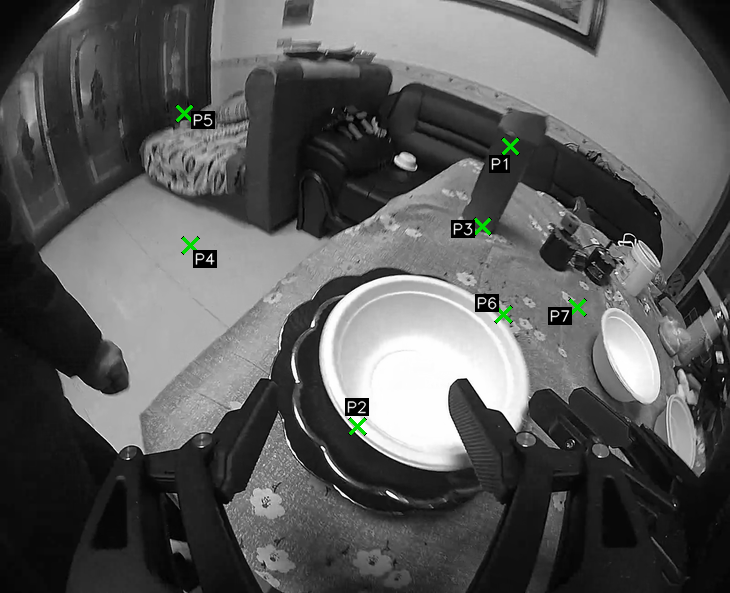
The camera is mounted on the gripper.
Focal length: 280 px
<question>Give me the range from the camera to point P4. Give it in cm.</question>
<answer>135.9 cm.</answer>
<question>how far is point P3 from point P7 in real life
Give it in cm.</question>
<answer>20.8 cm.</answer>
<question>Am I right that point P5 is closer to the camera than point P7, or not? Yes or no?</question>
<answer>No.</answer>
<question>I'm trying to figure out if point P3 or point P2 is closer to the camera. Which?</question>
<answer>Point P2.</answer>
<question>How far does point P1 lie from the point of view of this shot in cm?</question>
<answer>31.0 cm.</answer>
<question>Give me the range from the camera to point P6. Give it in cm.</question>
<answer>31.2 cm.</answer>
